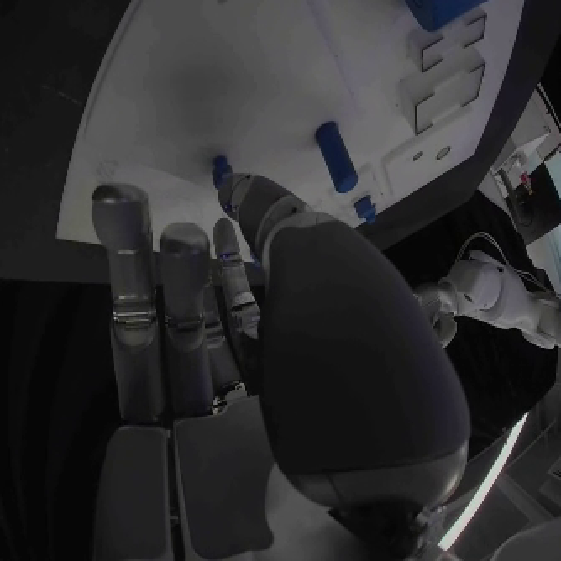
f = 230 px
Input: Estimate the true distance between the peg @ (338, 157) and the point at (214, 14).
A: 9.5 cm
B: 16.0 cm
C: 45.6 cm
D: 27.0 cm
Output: A
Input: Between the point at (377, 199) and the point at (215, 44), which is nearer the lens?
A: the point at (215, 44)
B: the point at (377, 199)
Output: A
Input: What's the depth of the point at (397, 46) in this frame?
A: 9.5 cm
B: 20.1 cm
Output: A
